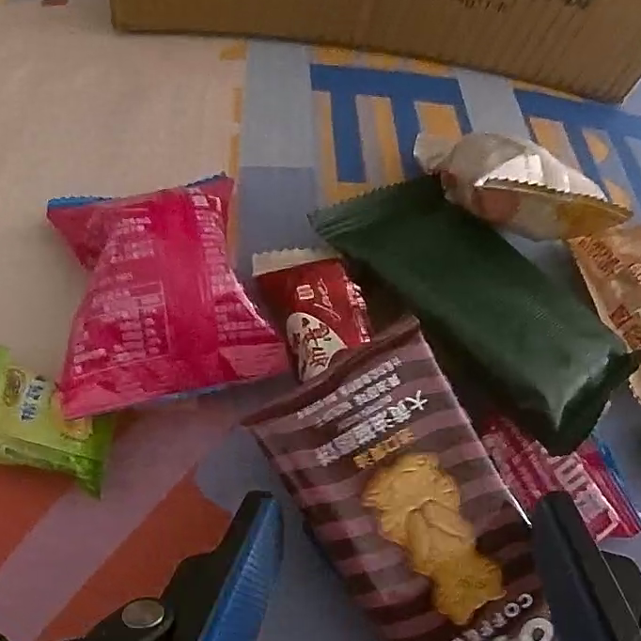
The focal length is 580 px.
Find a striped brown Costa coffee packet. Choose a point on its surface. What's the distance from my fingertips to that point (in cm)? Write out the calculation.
Where the fingertips would meet: pixel (405, 507), depth ≈ 13.1 cm
Striped brown Costa coffee packet: pixel (384, 466), depth ≈ 11.9 cm
Ahead = object depth - fingertip depth = 11.9 - 13.1 = -1.2 cm
Right of the fingertips ≈ -0.4 cm
Down from the fingertips ≈ -1.2 cm
Total distance = √(ahead² + right² + down²) = √((-1.2)² + (-0.4)² + (-1.2)²) = 1.7 cm
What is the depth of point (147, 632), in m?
0.071
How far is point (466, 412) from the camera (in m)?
0.135
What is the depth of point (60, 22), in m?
0.183
